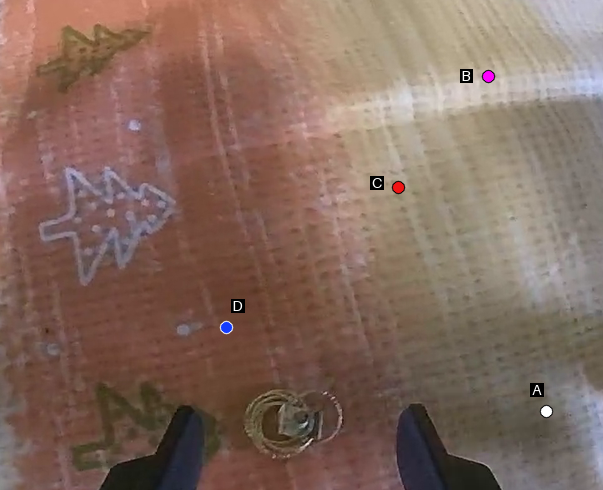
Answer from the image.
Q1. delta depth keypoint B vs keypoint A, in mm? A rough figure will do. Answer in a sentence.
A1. How much farther keypoint B is than keypoint A from the camera: 30 millimeters.

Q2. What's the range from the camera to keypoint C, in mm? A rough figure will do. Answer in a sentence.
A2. The estimated depth of keypoint C from the camera is 152 millimeters.

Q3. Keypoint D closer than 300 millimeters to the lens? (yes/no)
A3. Yes

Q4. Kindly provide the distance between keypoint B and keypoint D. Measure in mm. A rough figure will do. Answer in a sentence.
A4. The actual distance between keypoint B and keypoint D is close to 121 millimeters.

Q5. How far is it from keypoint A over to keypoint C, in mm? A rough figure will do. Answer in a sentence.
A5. Measured in 3D, the distance from keypoint A to keypoint C is 81 millimeters.

